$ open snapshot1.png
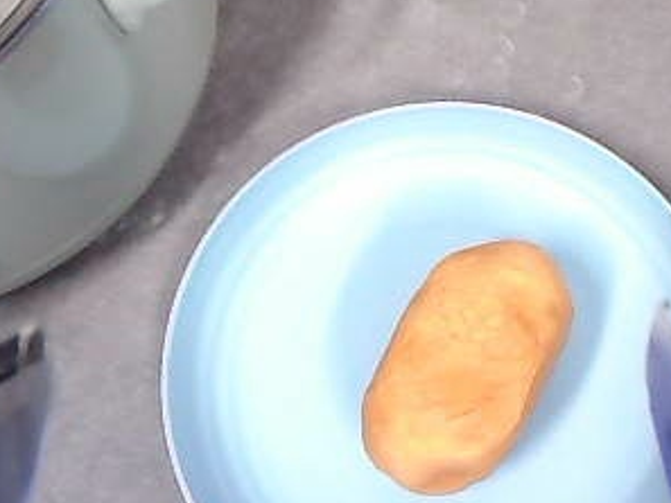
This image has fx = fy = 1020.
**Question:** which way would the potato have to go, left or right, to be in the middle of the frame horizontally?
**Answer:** left

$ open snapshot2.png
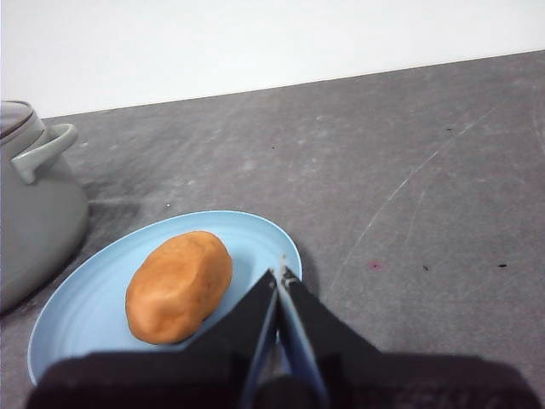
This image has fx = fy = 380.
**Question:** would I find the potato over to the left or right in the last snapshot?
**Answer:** left

